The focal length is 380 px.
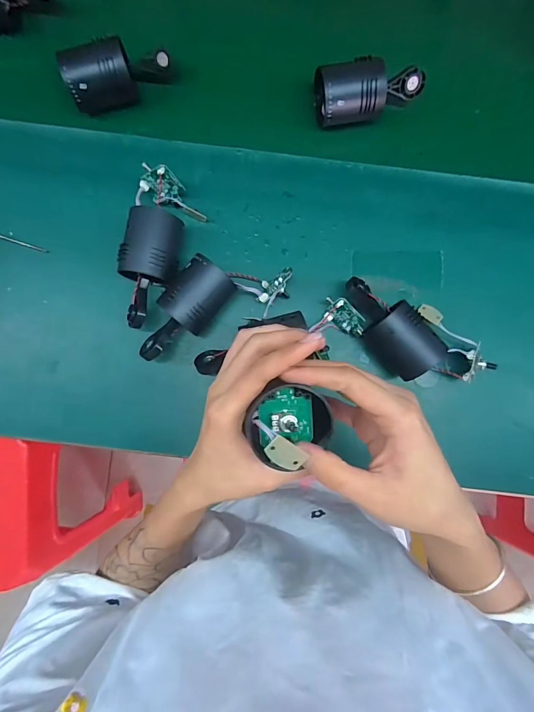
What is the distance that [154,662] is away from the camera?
0.21m

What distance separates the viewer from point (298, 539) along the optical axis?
337 mm

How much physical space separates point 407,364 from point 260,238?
20.8 cm

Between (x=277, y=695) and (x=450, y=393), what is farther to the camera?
(x=450, y=393)

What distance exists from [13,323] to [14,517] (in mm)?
449

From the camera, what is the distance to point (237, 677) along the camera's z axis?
0.20 meters

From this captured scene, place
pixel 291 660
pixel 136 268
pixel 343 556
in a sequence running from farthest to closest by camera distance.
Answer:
pixel 136 268, pixel 343 556, pixel 291 660

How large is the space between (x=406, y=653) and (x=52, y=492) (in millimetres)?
718

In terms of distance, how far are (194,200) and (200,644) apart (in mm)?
393

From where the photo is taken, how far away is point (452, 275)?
42.0 cm

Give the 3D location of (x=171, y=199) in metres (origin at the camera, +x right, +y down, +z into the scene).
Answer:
(-0.103, -0.169, 0.406)

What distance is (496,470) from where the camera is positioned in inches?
16.07

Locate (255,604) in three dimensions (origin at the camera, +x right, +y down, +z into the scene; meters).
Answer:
(-0.008, 0.163, 0.246)

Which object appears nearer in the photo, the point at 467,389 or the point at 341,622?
the point at 341,622

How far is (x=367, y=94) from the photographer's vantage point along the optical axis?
0.39 metres

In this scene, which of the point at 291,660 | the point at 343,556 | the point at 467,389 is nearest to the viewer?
the point at 291,660

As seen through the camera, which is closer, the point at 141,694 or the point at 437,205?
the point at 141,694

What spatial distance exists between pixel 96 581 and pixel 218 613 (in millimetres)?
176

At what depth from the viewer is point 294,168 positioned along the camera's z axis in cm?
42.4

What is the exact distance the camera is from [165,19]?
1.505 feet

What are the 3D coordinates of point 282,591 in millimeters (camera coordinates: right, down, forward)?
(10, 160, 254)

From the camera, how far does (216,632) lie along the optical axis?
0.23 meters

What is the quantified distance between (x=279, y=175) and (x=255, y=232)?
7.1cm
